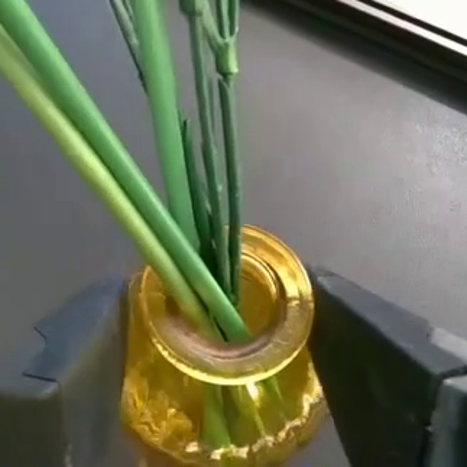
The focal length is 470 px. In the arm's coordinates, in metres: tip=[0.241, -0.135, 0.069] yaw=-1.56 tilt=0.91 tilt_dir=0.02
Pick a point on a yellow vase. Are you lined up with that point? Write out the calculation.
Yellow vase: at (256, 373)
Spot straight below the gripper: (228, 287)
Offset right in the picture ≈ 0.004 m
Offset up in the picture ≈ -0.021 m
Picture right, in the arm's axes = (cos(yaw), sin(yaw)) = (cos(-1.56), sin(-1.56)) = (0.011, -1.000)
Picture up, in the arm's axes = (-sin(yaw), cos(yaw)) = (1.000, 0.011)
Move = offset right × picture right + offset up × picture up = 0.004 × (0.011, -1.000) + (-0.021) × (1.000, 0.011) = (-0.021, -0.004) m
Goal = tip + move = (0.241, -0.135) + (-0.021, -0.004) = (0.220, -0.139) m
Length of the move = √((-0.021)² + (-0.004)²) = 0.021 m
Lined up (within 0.02 m)? 0.021 ≥ 0.02, so no
